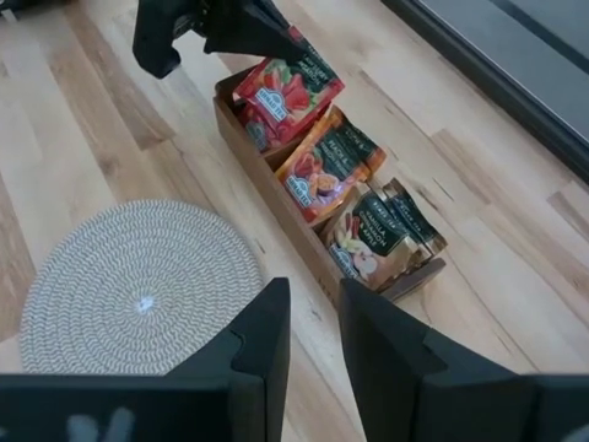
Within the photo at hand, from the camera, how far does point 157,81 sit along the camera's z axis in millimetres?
442

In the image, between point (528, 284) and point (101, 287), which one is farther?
point (528, 284)

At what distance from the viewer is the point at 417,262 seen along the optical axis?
0.289m

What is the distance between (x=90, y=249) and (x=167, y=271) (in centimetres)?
7.5

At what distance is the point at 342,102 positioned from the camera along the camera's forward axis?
43.9 centimetres

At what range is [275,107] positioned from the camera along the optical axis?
35.6 cm

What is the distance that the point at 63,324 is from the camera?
12.37 inches

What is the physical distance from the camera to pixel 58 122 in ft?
1.349

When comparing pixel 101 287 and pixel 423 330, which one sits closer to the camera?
pixel 423 330

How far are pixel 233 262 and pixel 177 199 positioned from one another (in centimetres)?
8.8

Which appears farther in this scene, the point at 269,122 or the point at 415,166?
the point at 415,166

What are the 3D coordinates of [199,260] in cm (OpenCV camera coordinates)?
(-8.3, 3.5, 34.3)

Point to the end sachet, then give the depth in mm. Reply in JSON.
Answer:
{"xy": [281, 89], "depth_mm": 349}

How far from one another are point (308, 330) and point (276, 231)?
0.094 metres

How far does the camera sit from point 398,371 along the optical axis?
0.067 meters

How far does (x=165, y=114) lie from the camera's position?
1.384 feet

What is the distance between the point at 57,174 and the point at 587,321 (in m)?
0.500

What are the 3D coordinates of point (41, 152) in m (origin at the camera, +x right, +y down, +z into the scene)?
(-0.259, -0.070, 0.393)
